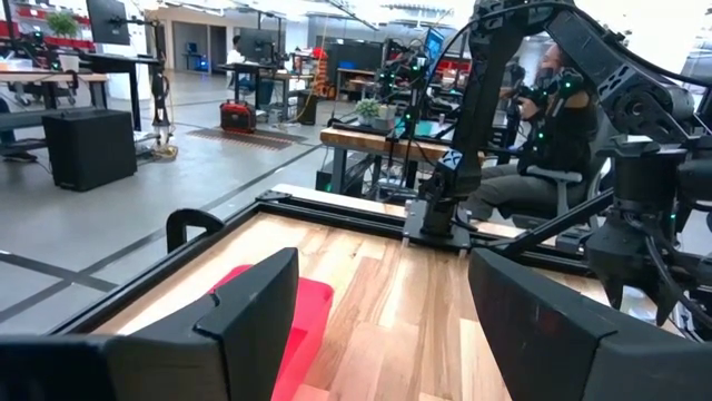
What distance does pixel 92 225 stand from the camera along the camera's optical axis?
7.900 feet

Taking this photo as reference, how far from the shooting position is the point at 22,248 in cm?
207.0

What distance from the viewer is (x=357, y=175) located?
7.219 feet

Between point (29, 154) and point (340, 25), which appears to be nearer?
point (29, 154)

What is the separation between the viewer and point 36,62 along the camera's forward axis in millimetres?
3126

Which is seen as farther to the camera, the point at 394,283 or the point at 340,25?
the point at 340,25

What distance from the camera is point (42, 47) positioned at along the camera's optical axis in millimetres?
3152

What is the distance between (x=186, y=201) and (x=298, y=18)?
325.2cm

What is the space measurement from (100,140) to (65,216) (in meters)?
0.796

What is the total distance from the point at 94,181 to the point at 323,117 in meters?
3.255

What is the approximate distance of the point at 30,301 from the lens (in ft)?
5.492

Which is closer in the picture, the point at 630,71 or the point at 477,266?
the point at 477,266

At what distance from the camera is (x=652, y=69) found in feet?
1.405

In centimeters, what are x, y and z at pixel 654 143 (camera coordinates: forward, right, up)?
(40.0, 33.3, 6.8)

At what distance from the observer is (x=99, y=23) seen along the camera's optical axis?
11.276ft

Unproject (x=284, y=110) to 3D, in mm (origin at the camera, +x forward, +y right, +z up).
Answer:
(5344, -1101, 1371)

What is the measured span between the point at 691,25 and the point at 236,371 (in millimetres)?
5357

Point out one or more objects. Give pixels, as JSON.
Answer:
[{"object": "red bin", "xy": [310, 315]}]
